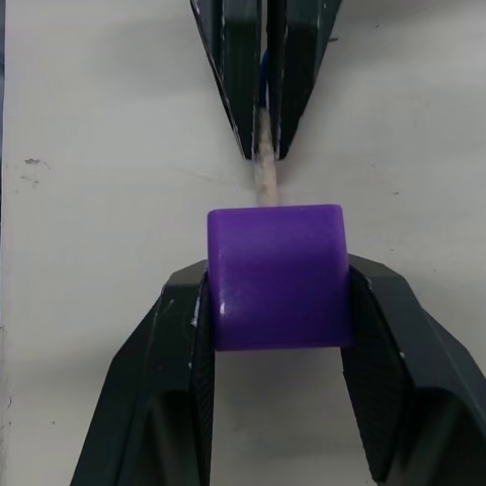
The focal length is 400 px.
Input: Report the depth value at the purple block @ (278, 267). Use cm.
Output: Looks like 7.9 cm.
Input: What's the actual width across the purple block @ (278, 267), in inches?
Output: I'd say 1.1 in.
